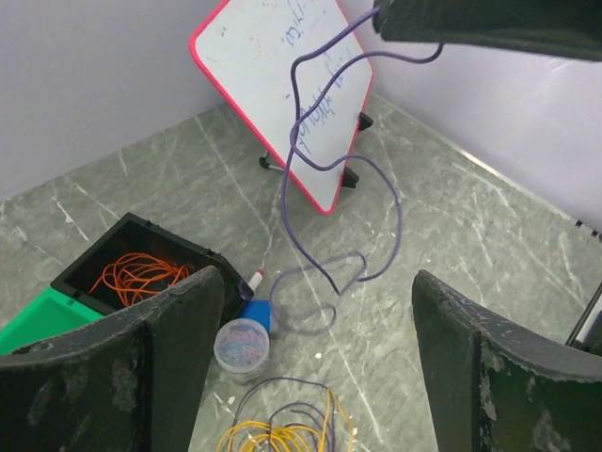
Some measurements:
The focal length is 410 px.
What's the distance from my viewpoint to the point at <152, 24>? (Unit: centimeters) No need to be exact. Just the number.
62
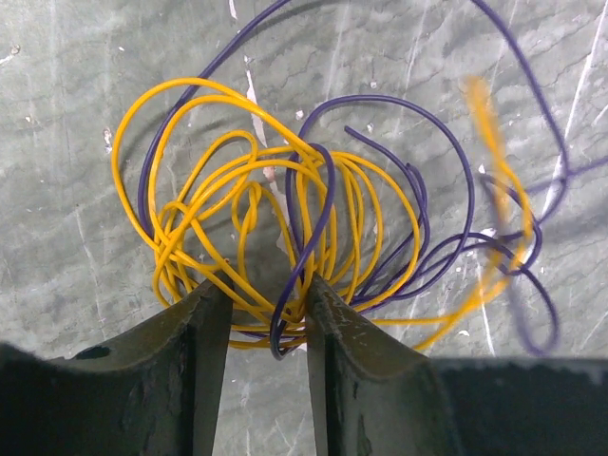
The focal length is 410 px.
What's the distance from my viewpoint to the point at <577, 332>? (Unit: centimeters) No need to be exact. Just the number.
21
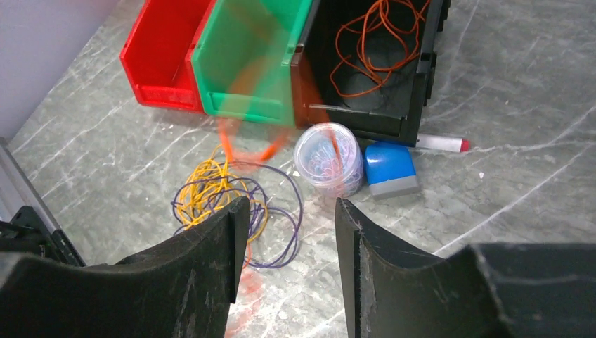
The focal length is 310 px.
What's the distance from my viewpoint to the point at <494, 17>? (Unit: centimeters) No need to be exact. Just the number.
31
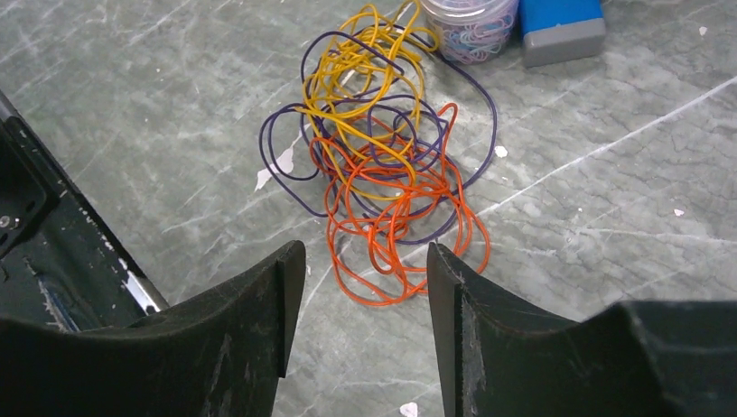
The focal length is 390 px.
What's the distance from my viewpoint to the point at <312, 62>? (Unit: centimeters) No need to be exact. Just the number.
29
